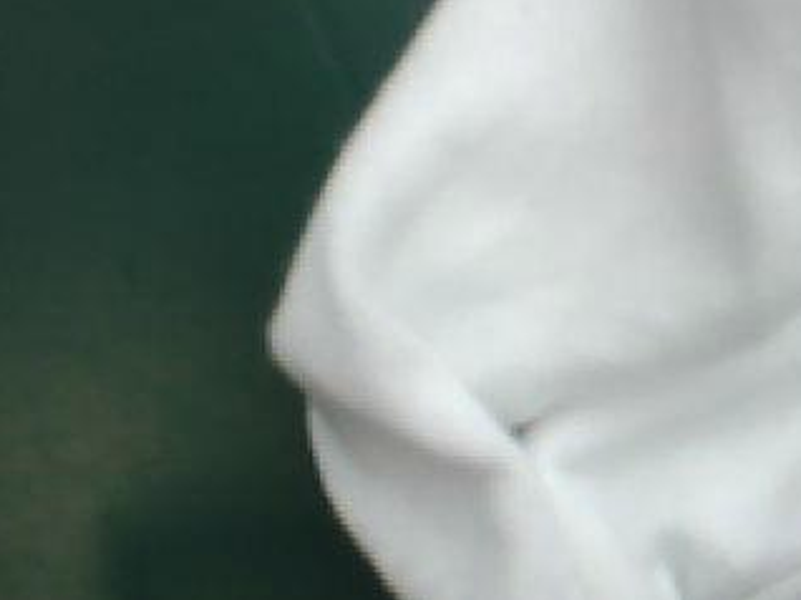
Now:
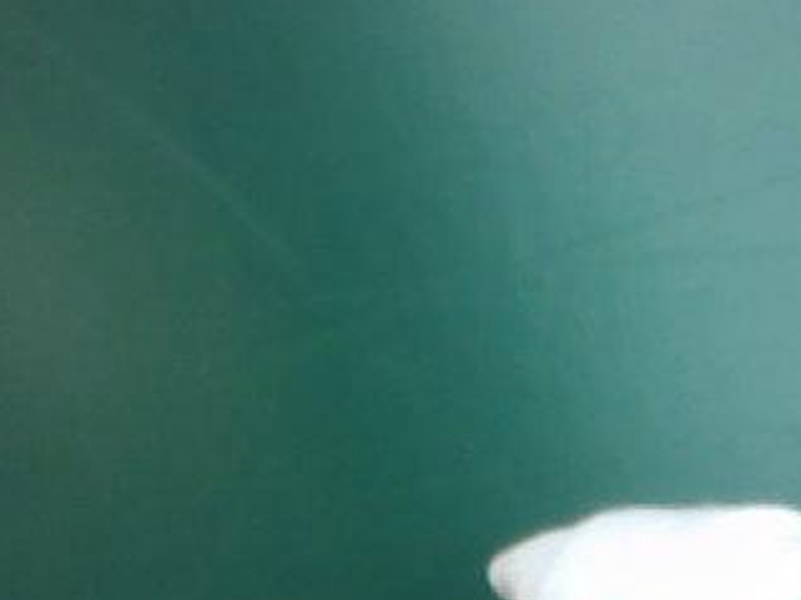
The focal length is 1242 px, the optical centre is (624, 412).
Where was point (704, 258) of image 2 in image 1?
out of view
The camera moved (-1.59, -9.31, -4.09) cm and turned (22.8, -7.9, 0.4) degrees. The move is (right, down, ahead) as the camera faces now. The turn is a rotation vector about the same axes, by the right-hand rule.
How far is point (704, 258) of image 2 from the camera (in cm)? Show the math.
Same point in image 1: out of view, so can't triangulate
Estimated depth ≈ 16.8 cm
